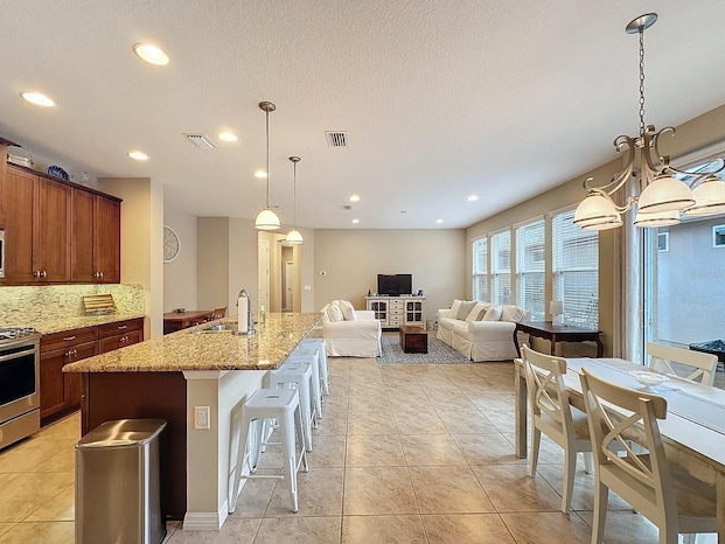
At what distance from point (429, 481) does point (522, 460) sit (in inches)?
32.9

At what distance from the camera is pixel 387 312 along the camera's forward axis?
29.2ft

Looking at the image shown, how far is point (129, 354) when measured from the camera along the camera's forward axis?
2.02 m

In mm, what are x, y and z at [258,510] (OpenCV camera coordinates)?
(-643, 1478, 2053)

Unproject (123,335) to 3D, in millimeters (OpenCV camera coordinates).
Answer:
(-2922, 776, 4054)

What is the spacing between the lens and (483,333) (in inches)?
224

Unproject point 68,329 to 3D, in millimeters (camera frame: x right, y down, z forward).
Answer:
(-2912, 571, 3284)

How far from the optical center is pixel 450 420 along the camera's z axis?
3.36 m

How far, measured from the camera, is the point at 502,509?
81.3 inches

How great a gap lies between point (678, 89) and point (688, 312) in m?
1.98

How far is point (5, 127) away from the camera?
2.93 meters

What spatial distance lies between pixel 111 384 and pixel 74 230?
2795 mm

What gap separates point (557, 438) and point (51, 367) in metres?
4.35

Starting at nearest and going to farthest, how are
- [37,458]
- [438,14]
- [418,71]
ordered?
1. [438,14]
2. [418,71]
3. [37,458]

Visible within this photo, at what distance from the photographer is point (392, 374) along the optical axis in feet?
16.4

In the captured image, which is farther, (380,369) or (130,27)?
(380,369)

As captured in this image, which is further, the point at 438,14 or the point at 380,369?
the point at 380,369

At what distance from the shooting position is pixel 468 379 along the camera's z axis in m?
4.72

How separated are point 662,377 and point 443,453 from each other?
160 cm

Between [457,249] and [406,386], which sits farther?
[457,249]

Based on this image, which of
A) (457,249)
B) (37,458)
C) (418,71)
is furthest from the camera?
(457,249)

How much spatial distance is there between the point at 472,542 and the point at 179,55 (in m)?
3.23

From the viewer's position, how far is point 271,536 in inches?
72.6
